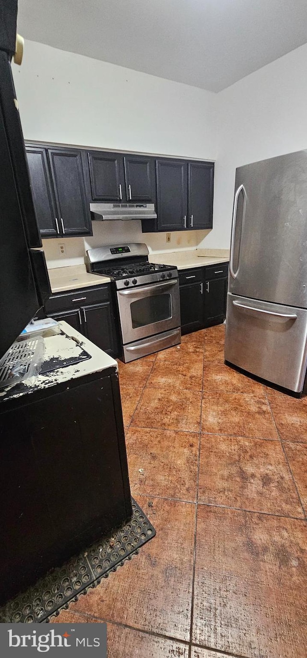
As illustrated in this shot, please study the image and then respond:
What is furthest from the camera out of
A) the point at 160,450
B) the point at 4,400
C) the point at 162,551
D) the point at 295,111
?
the point at 295,111

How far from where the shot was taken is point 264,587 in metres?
1.05

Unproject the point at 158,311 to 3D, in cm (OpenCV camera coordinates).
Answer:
(6, -20, 301)

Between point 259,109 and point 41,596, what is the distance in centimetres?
422

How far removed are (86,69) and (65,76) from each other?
0.23 m

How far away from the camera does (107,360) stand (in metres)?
1.02

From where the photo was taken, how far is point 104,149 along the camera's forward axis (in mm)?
2670

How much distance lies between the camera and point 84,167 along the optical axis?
8.45ft

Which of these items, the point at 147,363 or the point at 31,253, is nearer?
the point at 31,253

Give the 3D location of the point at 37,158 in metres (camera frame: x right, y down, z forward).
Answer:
(-1.02, -1.49, 2.34)

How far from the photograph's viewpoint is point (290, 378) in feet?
7.09

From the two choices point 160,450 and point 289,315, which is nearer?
point 160,450

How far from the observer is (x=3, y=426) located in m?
0.82

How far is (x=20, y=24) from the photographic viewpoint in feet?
6.91

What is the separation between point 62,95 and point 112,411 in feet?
9.71

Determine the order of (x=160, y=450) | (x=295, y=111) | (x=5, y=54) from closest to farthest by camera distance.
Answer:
(x=5, y=54)
(x=160, y=450)
(x=295, y=111)

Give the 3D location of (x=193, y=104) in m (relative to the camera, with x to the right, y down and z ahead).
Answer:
(0.48, -2.72, 3.25)

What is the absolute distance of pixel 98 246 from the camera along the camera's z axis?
3.08 m

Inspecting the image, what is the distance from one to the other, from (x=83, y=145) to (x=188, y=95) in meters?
1.59

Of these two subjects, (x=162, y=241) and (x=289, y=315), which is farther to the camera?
(x=162, y=241)

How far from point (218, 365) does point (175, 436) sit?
3.65ft

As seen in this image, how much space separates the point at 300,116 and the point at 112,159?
1881mm

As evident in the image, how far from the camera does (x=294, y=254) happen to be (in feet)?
6.24
